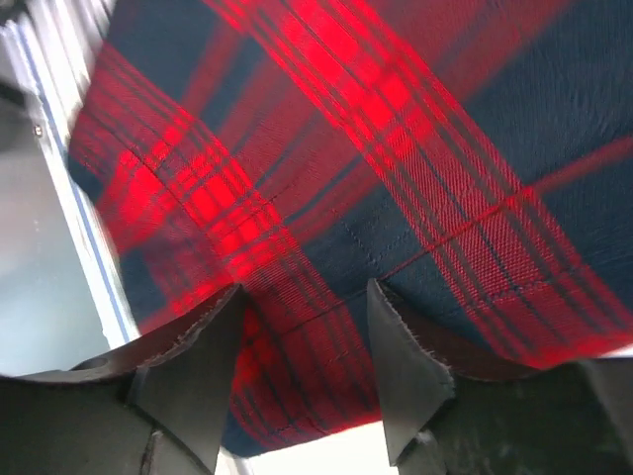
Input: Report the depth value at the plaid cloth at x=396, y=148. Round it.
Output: Around 5 in.
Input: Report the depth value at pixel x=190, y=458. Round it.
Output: Around 3 in.
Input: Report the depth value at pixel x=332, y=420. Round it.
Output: Around 6 in.
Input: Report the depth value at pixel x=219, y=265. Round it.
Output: Around 7 in.
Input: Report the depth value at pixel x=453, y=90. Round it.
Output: Around 4 in.
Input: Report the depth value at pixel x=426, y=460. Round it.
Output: Around 3 in.
